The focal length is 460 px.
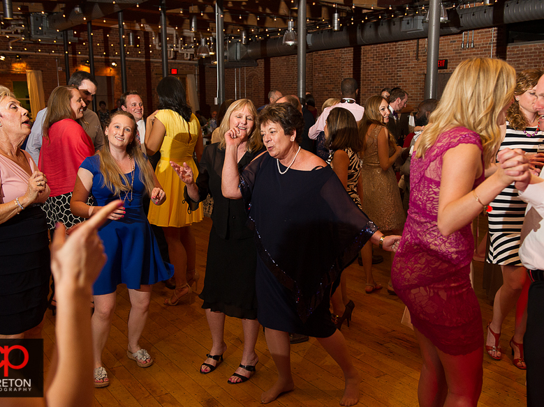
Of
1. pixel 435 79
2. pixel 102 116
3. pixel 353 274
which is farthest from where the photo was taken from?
pixel 102 116

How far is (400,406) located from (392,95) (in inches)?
149

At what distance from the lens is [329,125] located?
337cm

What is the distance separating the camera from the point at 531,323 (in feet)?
5.23

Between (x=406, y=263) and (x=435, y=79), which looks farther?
(x=435, y=79)

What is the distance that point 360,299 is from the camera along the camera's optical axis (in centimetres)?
385

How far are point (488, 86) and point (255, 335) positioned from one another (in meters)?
1.83

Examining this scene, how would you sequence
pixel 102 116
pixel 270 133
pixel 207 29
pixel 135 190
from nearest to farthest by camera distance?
pixel 270 133 < pixel 135 190 < pixel 102 116 < pixel 207 29

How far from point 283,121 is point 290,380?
138 cm

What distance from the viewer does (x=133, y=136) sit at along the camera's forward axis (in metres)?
2.70

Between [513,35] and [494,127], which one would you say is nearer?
[494,127]

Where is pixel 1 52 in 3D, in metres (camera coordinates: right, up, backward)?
(-8.23, 4.60, -14.08)

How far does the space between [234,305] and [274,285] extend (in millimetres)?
449

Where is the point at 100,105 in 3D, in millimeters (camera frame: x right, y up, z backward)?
(-5158, 2959, -13954)

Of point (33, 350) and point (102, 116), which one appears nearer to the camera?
point (33, 350)

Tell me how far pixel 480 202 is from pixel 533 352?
2.00 ft

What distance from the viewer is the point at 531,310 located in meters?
1.60

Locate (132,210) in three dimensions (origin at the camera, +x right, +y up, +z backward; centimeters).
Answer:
(-79, -4, -263)

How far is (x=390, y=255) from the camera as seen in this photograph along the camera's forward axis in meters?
5.00

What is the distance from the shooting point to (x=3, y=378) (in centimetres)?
101

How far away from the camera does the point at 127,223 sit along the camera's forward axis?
259 centimetres

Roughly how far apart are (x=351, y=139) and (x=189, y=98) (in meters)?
14.4

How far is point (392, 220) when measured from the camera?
418 centimetres
